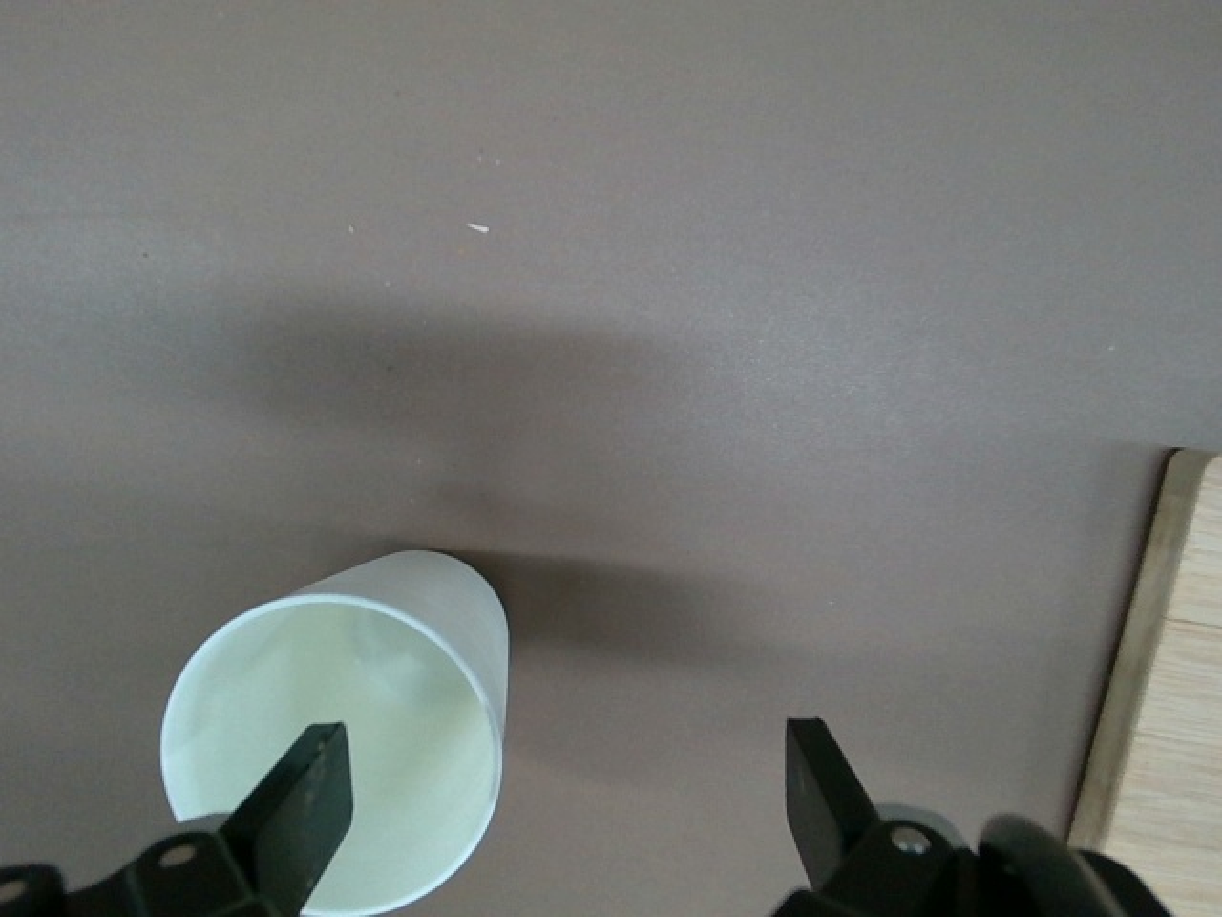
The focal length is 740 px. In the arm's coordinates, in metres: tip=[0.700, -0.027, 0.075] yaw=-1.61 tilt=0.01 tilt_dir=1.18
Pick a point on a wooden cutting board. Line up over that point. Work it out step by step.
Wooden cutting board: at (1152, 784)
Going straight down, the gripper lands at: (582, 621)
Gap right in the picture ~ 0.178 m
Gap up in the picture ~ -0.052 m
Picture right, in the arm's axes = (cos(yaw), sin(yaw)) = (cos(-1.61), sin(-1.61)) = (-0.039, -0.999)
Picture up, in the arm's axes = (-sin(yaw), cos(yaw)) = (0.999, -0.039)
Move = gap right * picture right + gap up * picture up = 0.178 * (-0.039, -0.999) + (-0.052) * (0.999, -0.039) = (-0.059, -0.176) m
New position = tip + move = (0.700, -0.027) + (-0.059, -0.176) = (0.641, -0.203) m
Distance to move = sqrt((-0.059)**2 + (-0.176)**2) = 0.186 m
Lined up before moving (within 0.02 m)? 0.186 >= 0.02, so no
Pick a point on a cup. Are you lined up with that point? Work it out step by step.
Cup: at (392, 648)
Going straight down, the gripper lands at: (582, 621)
Gap right in the picture ~ -0.063 m
Gap up in the picture ~ -0.007 m
Picture right, in the arm's axes = (cos(yaw), sin(yaw)) = (cos(-1.61), sin(-1.61)) = (-0.039, -0.999)
Picture up, in the arm's axes = (-sin(yaw), cos(yaw)) = (0.999, -0.039)
Move = gap right * picture right + gap up * picture up = -0.063 * (-0.039, -0.999) + (-0.007) * (0.999, -0.039) = (-0.005, 0.063) m
New position = tip + move = (0.700, -0.027) + (-0.005, 0.063) = (0.695, 0.036) m
Distance to move = sqrt((-0.005)**2 + 0.063**2) = 0.063 m
Lined up (within 0.02 m)? 0.063 >= 0.02, so no
